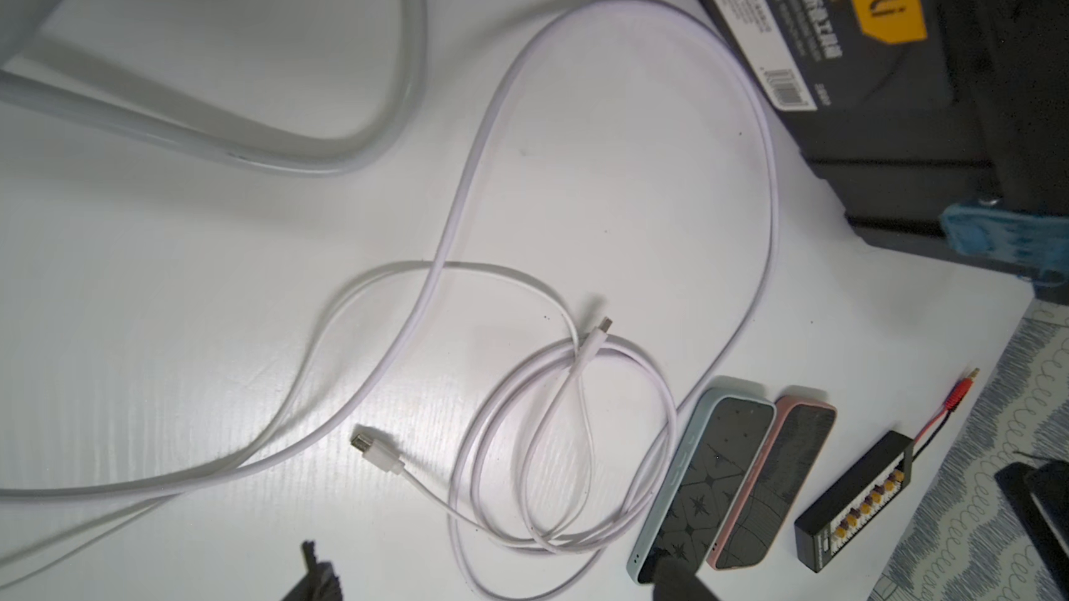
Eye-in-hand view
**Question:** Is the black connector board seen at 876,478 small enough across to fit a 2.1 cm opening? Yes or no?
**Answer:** No.

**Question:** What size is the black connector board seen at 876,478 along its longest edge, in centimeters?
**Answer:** 14.5 cm.

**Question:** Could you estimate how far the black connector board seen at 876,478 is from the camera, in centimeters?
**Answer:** 39.1 cm.

